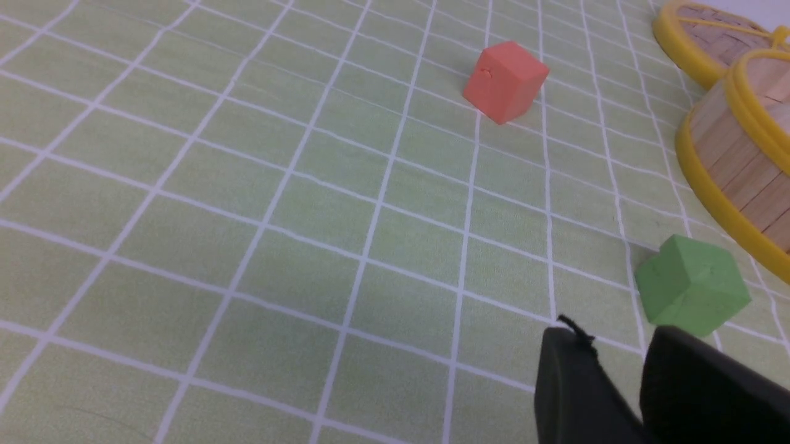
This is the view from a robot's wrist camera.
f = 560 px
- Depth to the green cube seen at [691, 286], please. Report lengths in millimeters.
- Maybe 281mm.
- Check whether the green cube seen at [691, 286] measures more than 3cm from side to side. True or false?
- true
